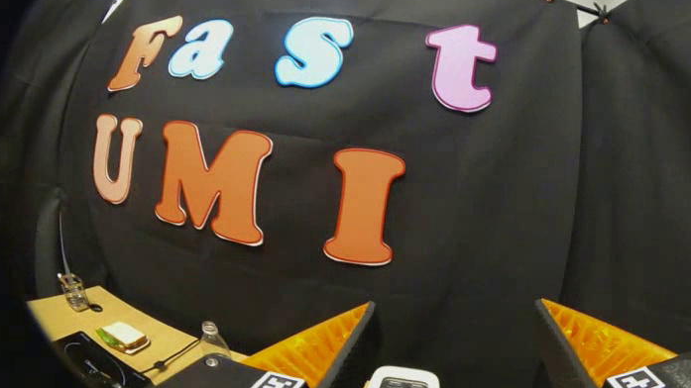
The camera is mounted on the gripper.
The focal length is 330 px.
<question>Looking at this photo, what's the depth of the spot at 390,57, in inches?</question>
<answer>Approximately 31 inches.</answer>
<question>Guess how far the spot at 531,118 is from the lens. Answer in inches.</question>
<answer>28 inches from the camera.</answer>
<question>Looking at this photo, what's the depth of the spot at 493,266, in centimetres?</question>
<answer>I'd estimate 69 centimetres.</answer>
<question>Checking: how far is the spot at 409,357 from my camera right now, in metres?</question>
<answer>It's roughly 0.73 metres from the lens.</answer>
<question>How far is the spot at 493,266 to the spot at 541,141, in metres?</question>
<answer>Around 0.38 metres.</answer>
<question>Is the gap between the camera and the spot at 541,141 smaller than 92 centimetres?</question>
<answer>Yes</answer>
